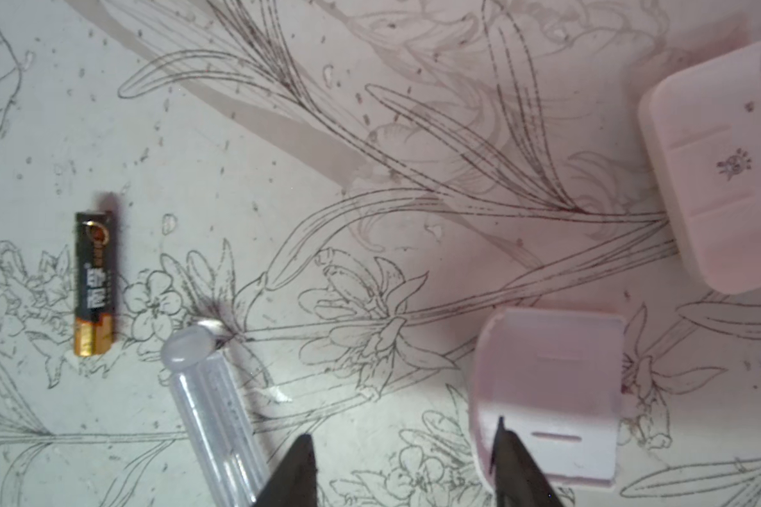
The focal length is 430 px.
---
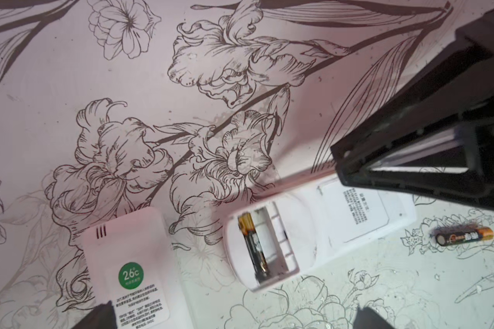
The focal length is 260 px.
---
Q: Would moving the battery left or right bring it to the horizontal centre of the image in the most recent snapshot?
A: left
